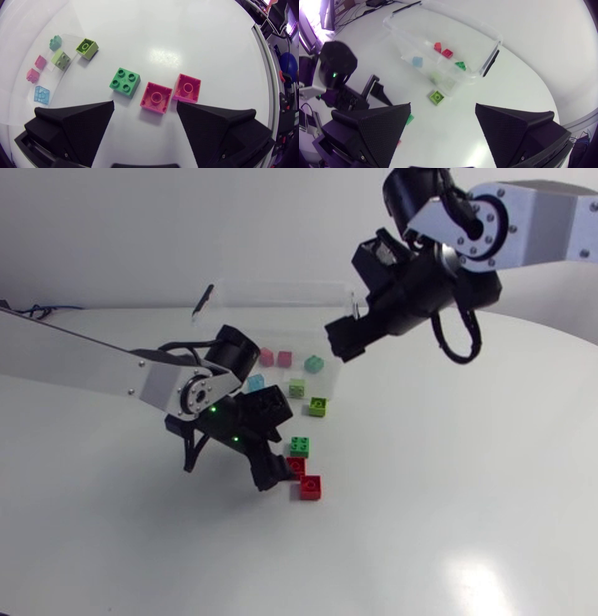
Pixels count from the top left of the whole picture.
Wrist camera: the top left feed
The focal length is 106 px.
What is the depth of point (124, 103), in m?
0.14
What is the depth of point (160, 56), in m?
0.17
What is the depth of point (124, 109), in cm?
14.1
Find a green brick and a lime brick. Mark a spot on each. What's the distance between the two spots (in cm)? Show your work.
Green brick: at (124, 81), depth ≈ 13.7 cm
Lime brick: at (87, 48), depth ≈ 16.6 cm
Difference in the image plane ≈ 9.6 cm
Depth difference = 16.6 - 13.7 = 2.9 cm
Distance = √(difference in the image plane² + depth difference²) = √(9.6² + 2.9²) = 10.0 cm
